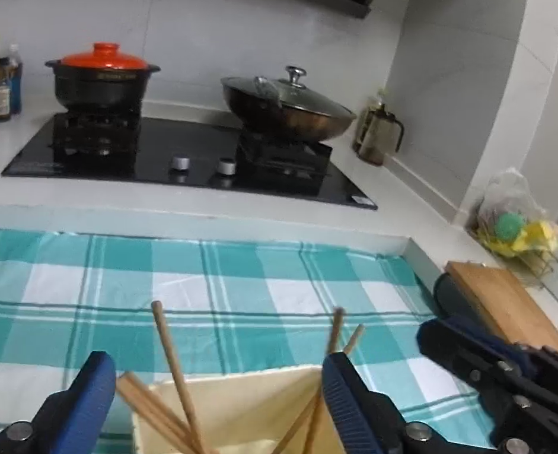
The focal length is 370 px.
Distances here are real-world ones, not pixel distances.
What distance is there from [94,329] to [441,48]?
1.069 meters

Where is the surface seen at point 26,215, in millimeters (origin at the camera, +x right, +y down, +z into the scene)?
(-373, -25, 453)

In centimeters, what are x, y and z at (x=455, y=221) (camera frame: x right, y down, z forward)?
(45.0, -2.2, 85.7)

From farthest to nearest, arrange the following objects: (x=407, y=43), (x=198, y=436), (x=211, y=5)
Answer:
1. (x=407, y=43)
2. (x=211, y=5)
3. (x=198, y=436)

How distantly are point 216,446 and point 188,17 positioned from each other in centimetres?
99.2

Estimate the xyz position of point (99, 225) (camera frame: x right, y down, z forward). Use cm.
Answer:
(-26.7, -0.6, 50.4)

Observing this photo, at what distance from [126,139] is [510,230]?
863 millimetres

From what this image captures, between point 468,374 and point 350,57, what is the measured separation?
1.120 metres

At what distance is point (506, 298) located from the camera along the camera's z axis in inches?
22.35

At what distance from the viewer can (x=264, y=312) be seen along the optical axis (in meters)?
0.482

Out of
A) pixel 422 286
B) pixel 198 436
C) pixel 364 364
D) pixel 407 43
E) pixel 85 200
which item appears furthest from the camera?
pixel 407 43

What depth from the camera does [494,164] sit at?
0.802m

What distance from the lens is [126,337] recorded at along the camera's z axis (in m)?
0.374

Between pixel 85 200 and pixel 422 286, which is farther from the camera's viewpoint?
pixel 422 286

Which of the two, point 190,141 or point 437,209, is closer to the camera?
point 190,141

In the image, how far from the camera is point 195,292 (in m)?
0.473

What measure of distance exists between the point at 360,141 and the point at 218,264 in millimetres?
800

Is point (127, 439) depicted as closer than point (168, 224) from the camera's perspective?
Yes

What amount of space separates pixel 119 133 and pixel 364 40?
816mm

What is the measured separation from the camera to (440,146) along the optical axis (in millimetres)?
919

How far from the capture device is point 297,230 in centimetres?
62.3

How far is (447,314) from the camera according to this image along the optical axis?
1.897ft

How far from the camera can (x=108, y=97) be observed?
0.630 metres
